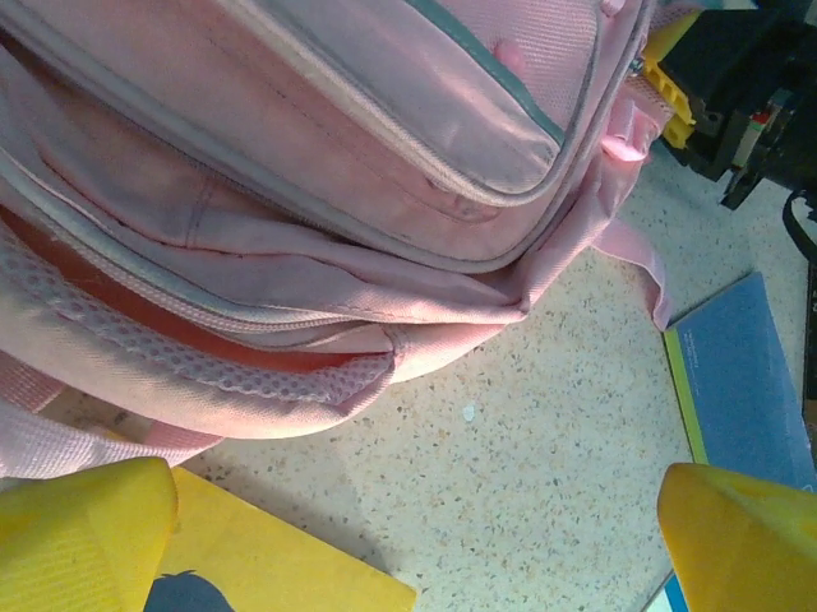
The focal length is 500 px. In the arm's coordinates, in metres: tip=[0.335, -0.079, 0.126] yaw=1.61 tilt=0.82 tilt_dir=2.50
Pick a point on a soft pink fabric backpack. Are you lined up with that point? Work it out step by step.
Soft pink fabric backpack: at (276, 207)
Where the gripper would land if lowered vertically: (299, 445)
Gap right in the image: about -0.006 m
Gap up in the image: about 0.073 m
Image right, in the arm's axes = (cos(yaw), sin(yaw)) = (cos(1.61), sin(1.61)) = (-0.039, 0.999)
Image up, in the arm's axes = (-sin(yaw), cos(yaw)) = (-0.999, -0.039)
Move = gap right * image right + gap up * image up = -0.006 * (-0.039, 0.999) + 0.073 * (-0.999, -0.039) = (-0.073, -0.009) m
Goal = tip + move = (0.335, -0.079) + (-0.073, -0.009) = (0.262, -0.088) m
Distance to move = sqrt((-0.073)^2 + (-0.009)^2) = 0.074 m
Lined up (within 0.02 m)? 0.074 >= 0.02, so no
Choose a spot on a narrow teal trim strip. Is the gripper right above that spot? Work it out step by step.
Narrow teal trim strip: at (508, 82)
Where the gripper would land if lowered vertically: (299, 445)
Gap right in the image: about 0.073 m
Gap up in the image: about 0.130 m
Image right, in the arm's axes = (cos(yaw), sin(yaw)) = (cos(1.61), sin(1.61)) = (-0.039, 0.999)
Image up, in the arm's axes = (-sin(yaw), cos(yaw)) = (-0.999, -0.039)
Move = gap right * image right + gap up * image up = 0.073 * (-0.039, 0.999) + 0.130 * (-0.999, -0.039) = (-0.133, 0.068) m
Goal = tip + move = (0.335, -0.079) + (-0.133, 0.068) = (0.202, -0.011) m
Distance to move = sqrt((-0.133)^2 + 0.068^2) = 0.149 m
Lined up (within 0.02 m)? 0.149 >= 0.02, so no
